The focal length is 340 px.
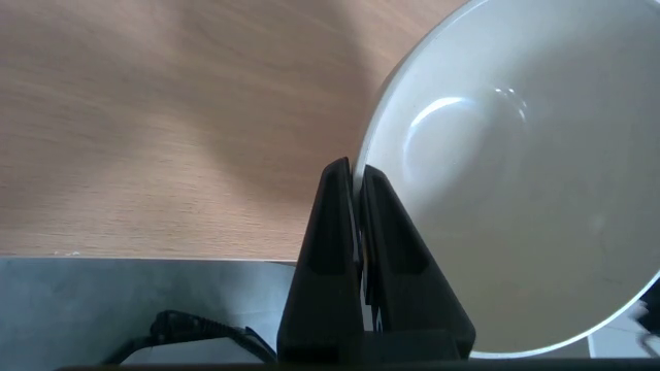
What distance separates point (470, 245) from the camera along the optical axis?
0.163 metres

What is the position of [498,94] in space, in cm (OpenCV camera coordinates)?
(7.8, -4.4, 15.5)

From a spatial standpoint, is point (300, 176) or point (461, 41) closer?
point (461, 41)

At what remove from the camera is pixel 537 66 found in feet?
0.469

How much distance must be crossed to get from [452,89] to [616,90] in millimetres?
66

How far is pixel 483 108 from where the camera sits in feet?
0.519

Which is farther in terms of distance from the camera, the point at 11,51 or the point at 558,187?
the point at 558,187

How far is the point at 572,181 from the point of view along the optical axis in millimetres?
158

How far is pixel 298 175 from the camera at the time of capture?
0.597ft

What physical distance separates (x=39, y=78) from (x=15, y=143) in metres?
0.025

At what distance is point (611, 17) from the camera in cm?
12.1

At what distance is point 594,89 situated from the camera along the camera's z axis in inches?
5.62

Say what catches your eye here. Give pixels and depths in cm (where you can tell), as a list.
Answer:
- bowl (517, 175): 16.6 cm
- grey strip (103, 299)
- black cable (196, 330)

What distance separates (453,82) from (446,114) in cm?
1.6

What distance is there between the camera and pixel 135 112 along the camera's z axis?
0.137 m

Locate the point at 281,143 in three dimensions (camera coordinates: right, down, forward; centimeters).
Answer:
(-2.6, -2.4, 17.8)

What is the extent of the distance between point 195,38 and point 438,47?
0.110 metres

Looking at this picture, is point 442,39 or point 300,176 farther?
point 300,176
